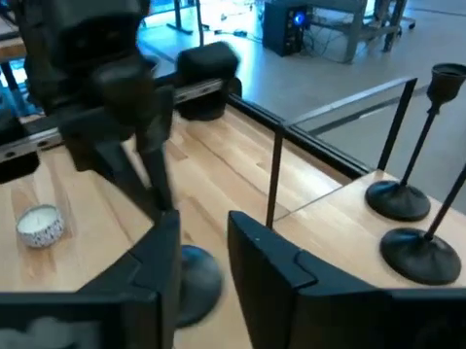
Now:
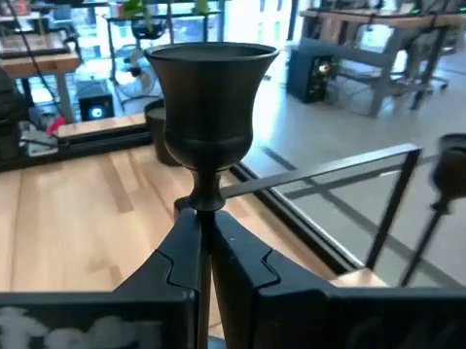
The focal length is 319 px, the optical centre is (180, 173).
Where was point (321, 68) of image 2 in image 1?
[296, 19]
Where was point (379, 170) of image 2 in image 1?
[358, 113]
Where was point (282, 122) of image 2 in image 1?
[264, 76]
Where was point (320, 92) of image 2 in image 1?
[296, 44]
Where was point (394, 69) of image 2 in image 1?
[366, 13]
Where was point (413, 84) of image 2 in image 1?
[384, 26]
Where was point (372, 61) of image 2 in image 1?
[343, 7]
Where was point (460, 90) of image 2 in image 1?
[427, 28]
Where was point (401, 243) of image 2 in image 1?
hidden
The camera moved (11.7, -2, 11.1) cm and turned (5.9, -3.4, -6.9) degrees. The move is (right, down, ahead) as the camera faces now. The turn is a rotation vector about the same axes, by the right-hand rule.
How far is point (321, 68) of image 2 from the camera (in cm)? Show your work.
In image 1: (296, 19)
Lens distortion: small
Without the rotation = (296, 19) rotated by (-5.9, 3.4, 6.9) degrees = (328, 70)
Disparity in x = 328 - 321 = 7 px, too small to triangulate
Estimated depth ~ 323.5 cm
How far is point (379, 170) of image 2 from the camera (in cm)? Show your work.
In image 1: (358, 113)
Lens distortion: small
Without the rotation = (358, 113) rotated by (-5.9, 3.4, 6.9) degrees = (386, 168)
Disparity in x = 386 - 379 = 7 px, too small to triangulate
Estimated depth ~ 215.0 cm
